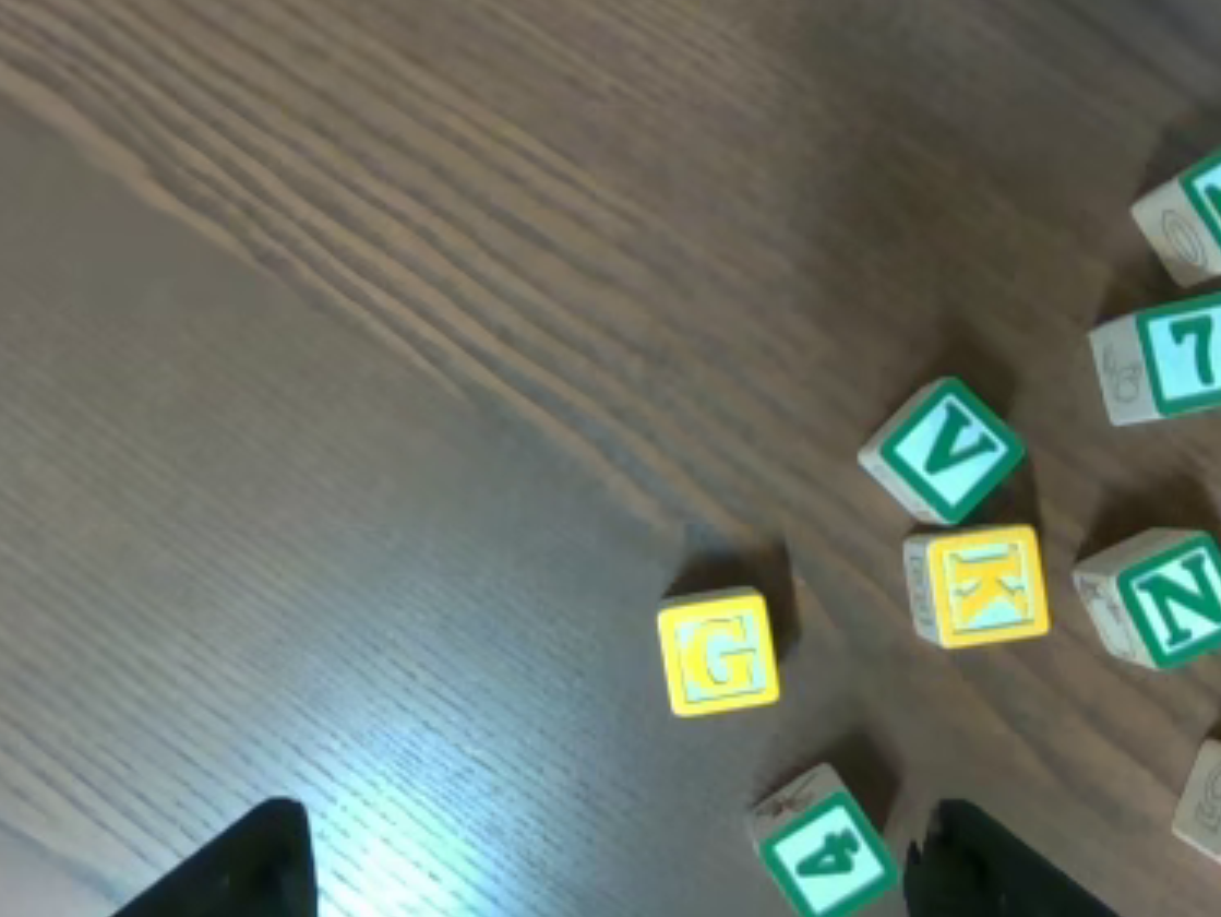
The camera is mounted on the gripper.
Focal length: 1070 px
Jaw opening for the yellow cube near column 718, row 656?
3.1 centimeters

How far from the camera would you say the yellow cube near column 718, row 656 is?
29.3 centimeters

